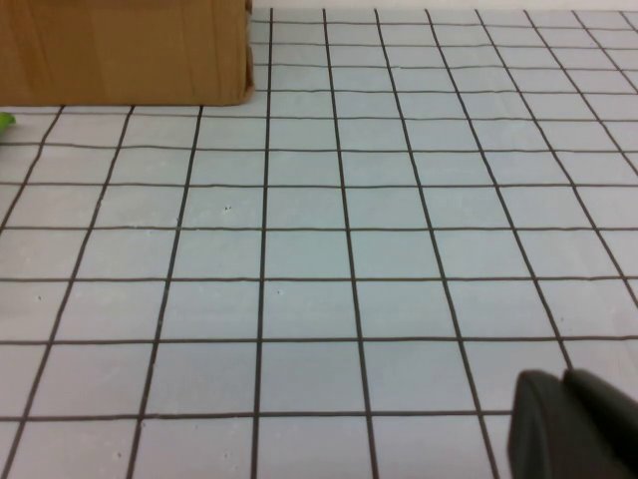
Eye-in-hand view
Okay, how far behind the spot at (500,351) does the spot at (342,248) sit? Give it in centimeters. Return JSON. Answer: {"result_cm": 4.5}
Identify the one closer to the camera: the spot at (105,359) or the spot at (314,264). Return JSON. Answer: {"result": "spot at (105,359)"}
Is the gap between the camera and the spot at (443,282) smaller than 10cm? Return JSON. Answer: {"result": false}
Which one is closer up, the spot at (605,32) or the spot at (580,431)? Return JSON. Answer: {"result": "spot at (580,431)"}
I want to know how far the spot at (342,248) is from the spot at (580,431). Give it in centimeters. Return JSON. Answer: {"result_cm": 25.1}
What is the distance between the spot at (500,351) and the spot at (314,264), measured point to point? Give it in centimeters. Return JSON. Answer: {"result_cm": 10.5}
